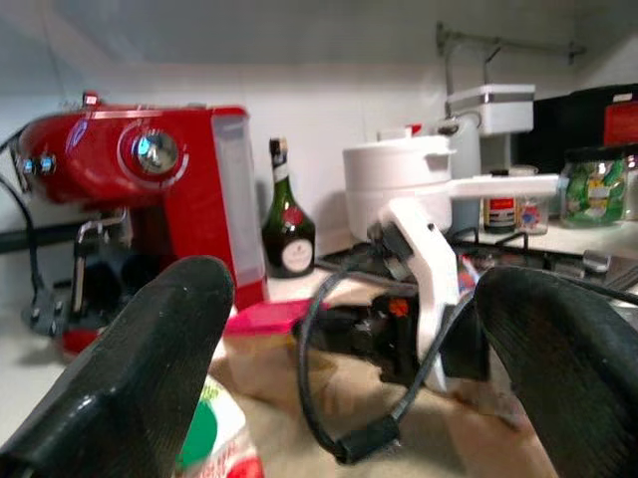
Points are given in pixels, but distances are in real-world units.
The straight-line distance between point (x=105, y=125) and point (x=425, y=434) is 40.4 cm.
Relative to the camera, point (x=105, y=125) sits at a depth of 40.9 cm.
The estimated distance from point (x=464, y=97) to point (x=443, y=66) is 10.2 cm.
